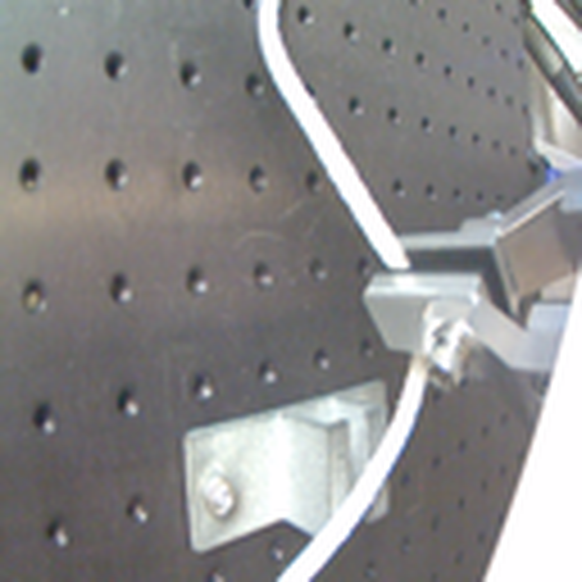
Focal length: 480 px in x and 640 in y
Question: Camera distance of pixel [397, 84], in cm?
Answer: ~20.7cm

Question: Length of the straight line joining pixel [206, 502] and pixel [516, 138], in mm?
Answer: ~256mm

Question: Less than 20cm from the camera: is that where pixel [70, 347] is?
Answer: Yes

